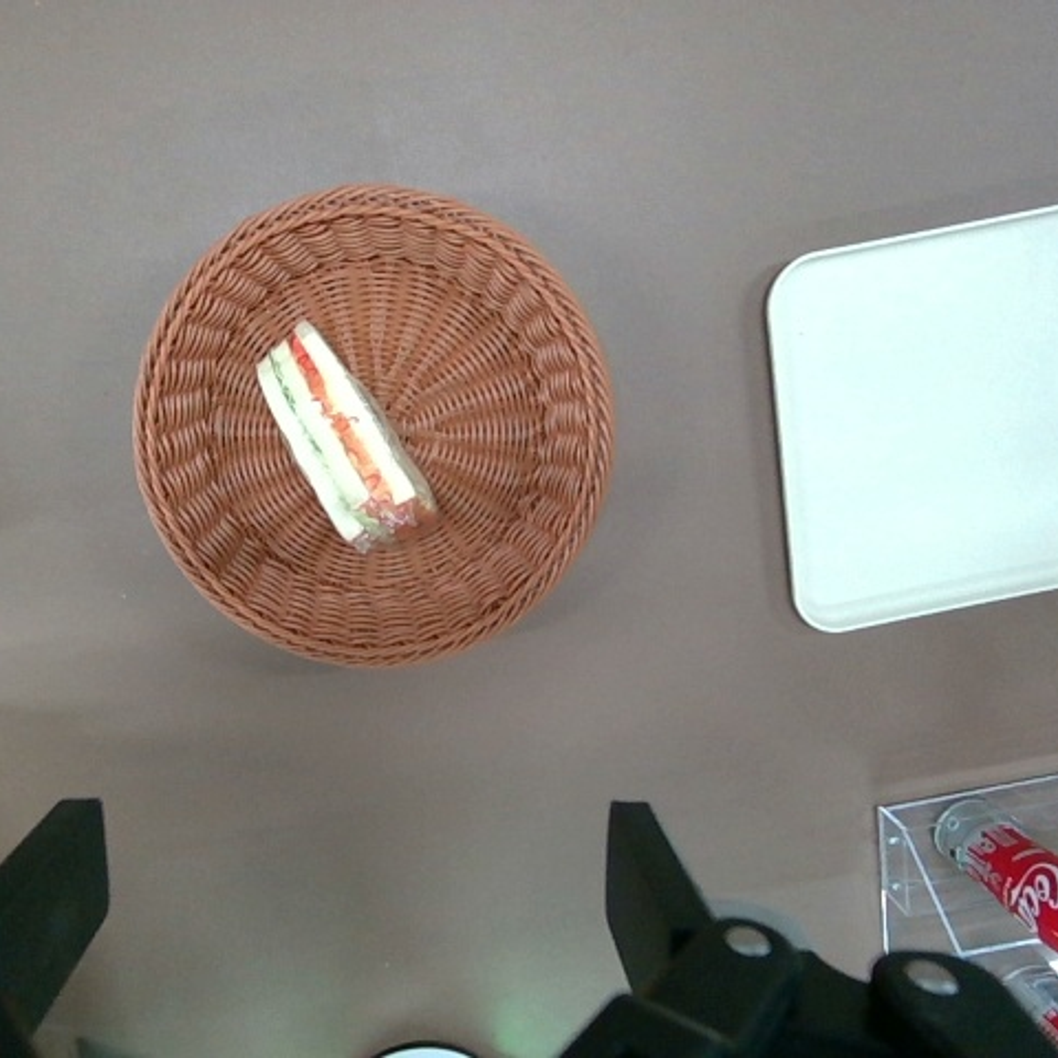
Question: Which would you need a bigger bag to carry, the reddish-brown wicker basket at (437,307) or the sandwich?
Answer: The reddish-brown wicker basket

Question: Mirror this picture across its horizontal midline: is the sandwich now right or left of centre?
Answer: Left

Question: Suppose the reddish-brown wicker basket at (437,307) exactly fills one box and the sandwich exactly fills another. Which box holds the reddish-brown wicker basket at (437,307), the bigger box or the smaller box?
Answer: The bigger box

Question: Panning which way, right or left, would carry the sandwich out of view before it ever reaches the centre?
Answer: Right

